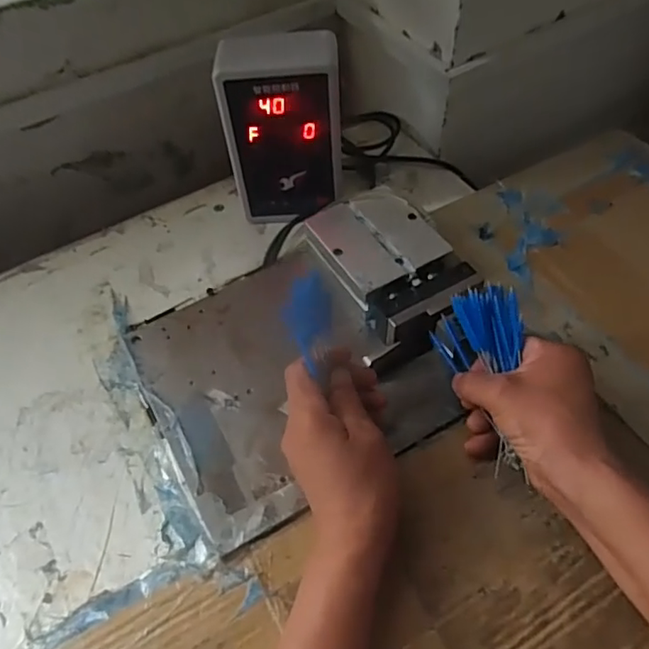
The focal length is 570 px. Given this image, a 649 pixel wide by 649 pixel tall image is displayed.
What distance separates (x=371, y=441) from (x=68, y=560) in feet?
0.80

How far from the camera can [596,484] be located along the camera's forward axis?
1.122ft

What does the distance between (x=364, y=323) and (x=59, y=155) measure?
425 mm

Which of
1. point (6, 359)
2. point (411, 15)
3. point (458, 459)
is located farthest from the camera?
point (411, 15)

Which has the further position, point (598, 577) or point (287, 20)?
point (287, 20)

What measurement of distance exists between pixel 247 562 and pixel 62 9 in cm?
54.6

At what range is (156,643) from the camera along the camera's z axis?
0.38 m

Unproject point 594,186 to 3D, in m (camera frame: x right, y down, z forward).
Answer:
(0.288, -0.148, 0.614)

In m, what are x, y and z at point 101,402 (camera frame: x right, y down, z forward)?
(-0.198, 0.069, 0.495)

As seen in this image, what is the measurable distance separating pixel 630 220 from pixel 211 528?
1.653 feet

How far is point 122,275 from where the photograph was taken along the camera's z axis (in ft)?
1.92

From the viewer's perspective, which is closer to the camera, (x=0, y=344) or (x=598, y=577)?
(x=598, y=577)

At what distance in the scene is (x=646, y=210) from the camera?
59.6 centimetres

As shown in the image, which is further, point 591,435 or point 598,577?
point 598,577

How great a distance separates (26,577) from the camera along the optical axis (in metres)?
0.41

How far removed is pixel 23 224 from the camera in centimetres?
69.7

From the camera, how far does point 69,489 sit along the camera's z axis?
17.67 inches

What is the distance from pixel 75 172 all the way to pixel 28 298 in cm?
19.2

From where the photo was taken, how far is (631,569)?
333 millimetres

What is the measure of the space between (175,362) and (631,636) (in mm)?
389

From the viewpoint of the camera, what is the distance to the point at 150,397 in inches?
19.09

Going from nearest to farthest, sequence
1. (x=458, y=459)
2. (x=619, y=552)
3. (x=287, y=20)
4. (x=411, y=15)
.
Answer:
(x=619, y=552) → (x=458, y=459) → (x=411, y=15) → (x=287, y=20)

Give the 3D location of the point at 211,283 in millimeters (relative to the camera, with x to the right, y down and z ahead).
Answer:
(-116, -42, 575)
